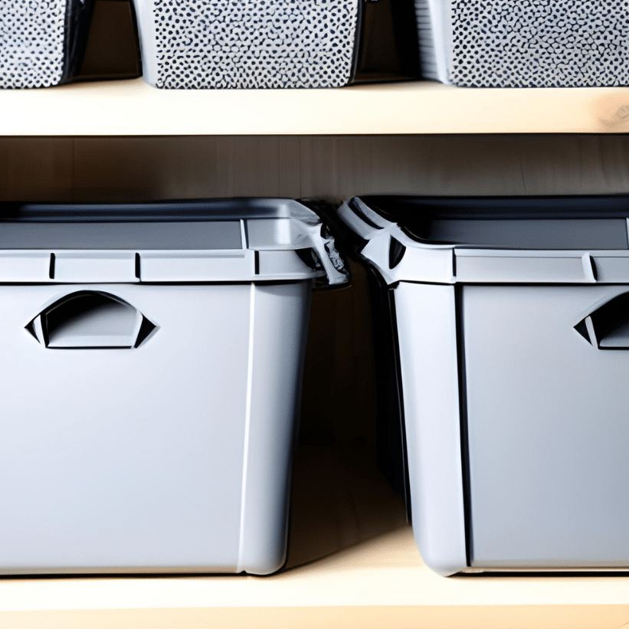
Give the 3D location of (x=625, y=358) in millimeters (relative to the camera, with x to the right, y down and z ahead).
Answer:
(273, 38, 823)

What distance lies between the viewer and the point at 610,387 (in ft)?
2.71

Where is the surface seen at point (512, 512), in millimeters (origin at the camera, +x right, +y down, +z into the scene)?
(177, 177, 845)

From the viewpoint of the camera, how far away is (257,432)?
32.4 inches

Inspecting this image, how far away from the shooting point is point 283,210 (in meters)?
1.09

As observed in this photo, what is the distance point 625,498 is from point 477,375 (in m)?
0.17

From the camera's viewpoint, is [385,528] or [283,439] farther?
[385,528]

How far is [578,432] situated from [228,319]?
324mm

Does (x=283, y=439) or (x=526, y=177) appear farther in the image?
(x=526, y=177)

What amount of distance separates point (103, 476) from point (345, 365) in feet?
1.72

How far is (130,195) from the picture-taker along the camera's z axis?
1.22m

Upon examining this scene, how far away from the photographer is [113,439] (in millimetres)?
814

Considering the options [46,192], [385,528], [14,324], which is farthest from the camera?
[46,192]

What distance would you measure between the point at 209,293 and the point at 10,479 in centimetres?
24

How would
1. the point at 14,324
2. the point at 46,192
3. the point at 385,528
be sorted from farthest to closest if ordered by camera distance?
the point at 46,192 > the point at 385,528 > the point at 14,324

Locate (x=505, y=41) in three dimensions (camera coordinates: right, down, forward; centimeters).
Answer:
(18, -25, 85)

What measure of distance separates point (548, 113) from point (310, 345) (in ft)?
1.86

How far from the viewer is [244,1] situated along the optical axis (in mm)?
817

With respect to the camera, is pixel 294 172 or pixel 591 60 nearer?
pixel 591 60

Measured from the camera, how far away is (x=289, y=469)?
85 cm

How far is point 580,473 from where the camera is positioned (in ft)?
2.75

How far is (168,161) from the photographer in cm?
122

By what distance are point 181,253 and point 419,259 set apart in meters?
0.21
